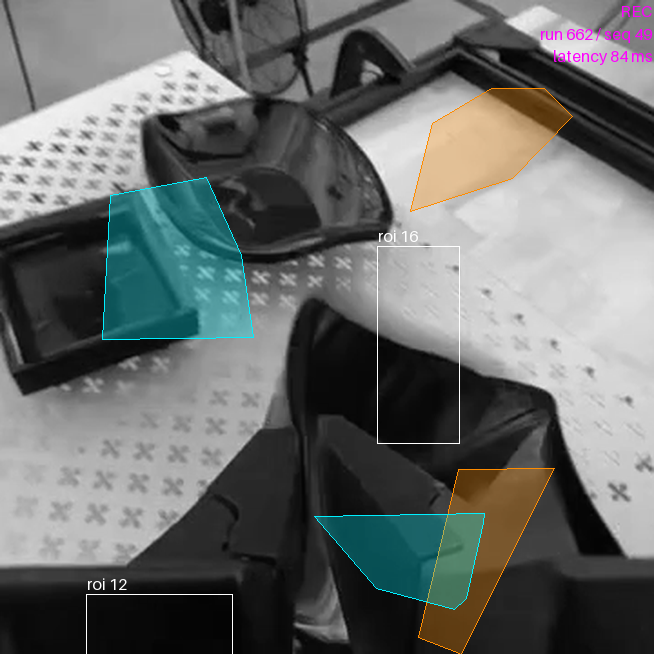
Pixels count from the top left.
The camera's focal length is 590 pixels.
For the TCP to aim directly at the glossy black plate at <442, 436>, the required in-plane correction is 0.06 m right and 0.04 m down.
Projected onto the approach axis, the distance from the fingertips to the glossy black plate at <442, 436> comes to 0.08 m.
